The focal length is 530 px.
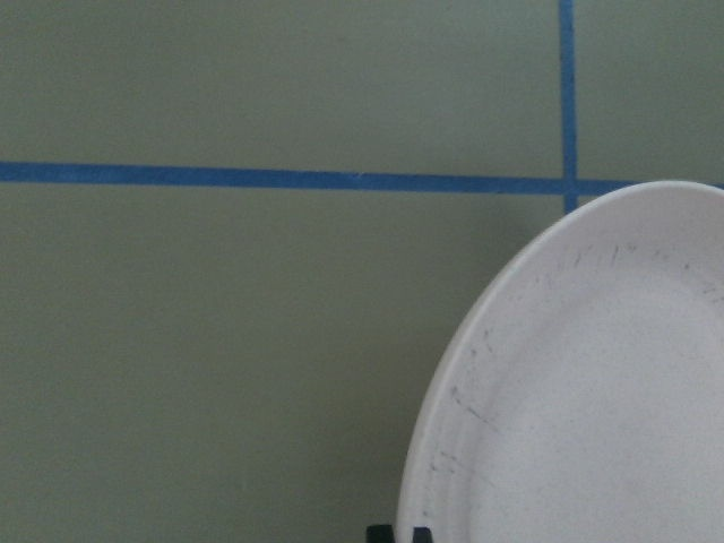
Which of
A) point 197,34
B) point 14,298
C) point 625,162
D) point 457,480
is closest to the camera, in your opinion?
point 457,480

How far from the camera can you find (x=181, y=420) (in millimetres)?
272

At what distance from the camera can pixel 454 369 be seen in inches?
6.13

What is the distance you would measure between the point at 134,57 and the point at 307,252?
136mm

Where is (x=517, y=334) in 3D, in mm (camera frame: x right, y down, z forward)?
(56, 22, 191)

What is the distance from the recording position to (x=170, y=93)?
0.28m

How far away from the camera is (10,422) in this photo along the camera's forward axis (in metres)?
0.26

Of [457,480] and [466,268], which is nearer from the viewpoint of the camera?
[457,480]

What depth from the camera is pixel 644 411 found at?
0.22 meters

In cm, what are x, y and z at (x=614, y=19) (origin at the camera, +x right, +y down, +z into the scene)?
(16.4, -16.5, 34.0)

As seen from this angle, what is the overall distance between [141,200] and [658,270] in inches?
9.75

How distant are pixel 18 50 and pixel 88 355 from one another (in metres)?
0.16

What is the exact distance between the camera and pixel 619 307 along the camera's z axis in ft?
0.71

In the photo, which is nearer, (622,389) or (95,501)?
(622,389)

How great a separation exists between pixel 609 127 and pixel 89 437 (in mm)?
349

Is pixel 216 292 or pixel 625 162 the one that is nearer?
pixel 216 292

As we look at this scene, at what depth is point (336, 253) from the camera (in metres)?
0.29

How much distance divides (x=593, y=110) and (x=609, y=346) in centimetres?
18.4

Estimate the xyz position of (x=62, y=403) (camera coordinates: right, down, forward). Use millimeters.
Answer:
(-149, 64, 261)

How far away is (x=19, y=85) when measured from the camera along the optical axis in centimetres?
26.3

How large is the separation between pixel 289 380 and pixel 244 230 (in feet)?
0.28

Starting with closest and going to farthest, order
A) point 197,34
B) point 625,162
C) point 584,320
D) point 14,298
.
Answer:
point 584,320 < point 14,298 < point 197,34 < point 625,162

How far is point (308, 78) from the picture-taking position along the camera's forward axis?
29.5 cm
